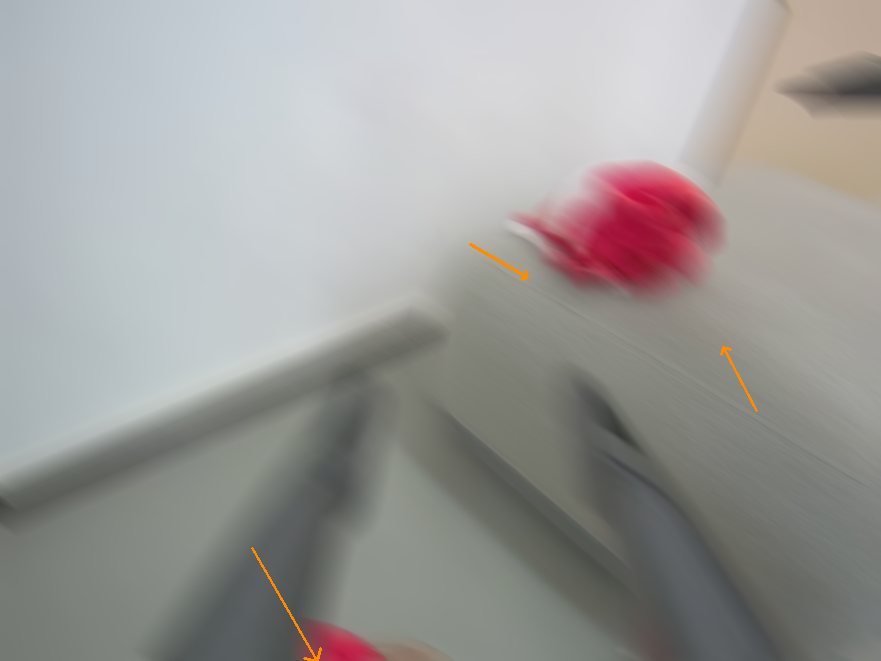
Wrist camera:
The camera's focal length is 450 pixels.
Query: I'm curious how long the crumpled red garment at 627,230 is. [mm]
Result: 199 mm
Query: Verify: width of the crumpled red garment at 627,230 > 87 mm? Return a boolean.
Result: true
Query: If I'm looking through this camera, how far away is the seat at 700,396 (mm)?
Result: 400 mm
